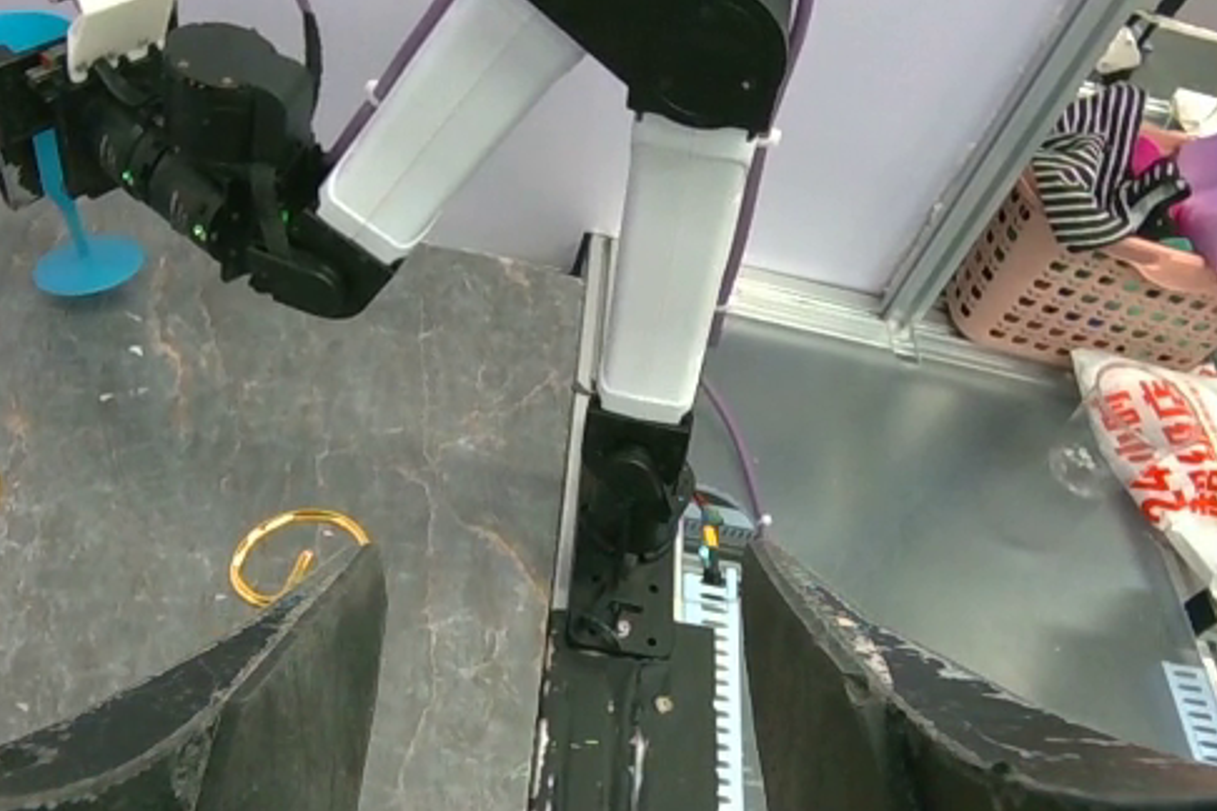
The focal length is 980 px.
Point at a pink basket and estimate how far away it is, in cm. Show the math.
Location: (1140, 299)
Opposite edges: (976, 246), (1206, 356)
Size in the image = √((1206 − 976)² + (356 − 246)²) = 255 px
True size ≈ 23.5 cm
Distance = focal length × true size ÷ size in the image = 980 × 23.5 ÷ 255 = 90.3 cm
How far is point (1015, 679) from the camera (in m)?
0.687
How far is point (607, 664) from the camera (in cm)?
62.3
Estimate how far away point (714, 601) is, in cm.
67.4
